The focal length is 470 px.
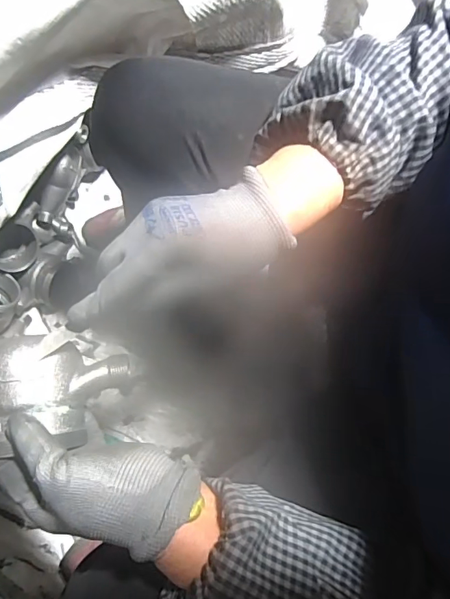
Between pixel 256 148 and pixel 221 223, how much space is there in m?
0.10

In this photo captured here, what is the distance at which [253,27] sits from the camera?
2.014ft

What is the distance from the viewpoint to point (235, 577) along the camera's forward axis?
0.781 ft

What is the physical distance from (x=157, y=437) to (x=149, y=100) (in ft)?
1.60

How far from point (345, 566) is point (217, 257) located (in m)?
0.19

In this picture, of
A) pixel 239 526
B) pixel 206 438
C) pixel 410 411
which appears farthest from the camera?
pixel 206 438

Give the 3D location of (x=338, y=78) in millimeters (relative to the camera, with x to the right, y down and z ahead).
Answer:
(65, -136, 305)

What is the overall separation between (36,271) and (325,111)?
1.739 feet

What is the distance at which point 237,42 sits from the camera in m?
0.64

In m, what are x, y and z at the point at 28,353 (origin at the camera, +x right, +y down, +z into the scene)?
(-0.135, 0.036, 0.299)

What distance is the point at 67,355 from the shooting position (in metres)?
0.31

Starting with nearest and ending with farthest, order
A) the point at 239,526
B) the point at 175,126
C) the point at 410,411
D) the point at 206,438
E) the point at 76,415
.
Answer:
the point at 239,526 < the point at 410,411 < the point at 76,415 < the point at 175,126 < the point at 206,438

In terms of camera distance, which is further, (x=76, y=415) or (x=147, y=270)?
(x=76, y=415)

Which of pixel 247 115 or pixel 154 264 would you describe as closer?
pixel 154 264

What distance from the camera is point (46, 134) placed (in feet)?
2.00

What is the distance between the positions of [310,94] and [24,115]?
0.42m

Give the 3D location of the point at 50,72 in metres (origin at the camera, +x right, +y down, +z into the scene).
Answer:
(-0.226, -0.288, 0.572)

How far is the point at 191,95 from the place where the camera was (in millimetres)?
376

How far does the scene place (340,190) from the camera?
0.31 m

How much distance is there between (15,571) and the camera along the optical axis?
1.999ft

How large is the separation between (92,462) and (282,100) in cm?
27.9

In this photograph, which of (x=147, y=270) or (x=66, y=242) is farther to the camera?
(x=66, y=242)

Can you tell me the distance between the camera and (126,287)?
280 millimetres
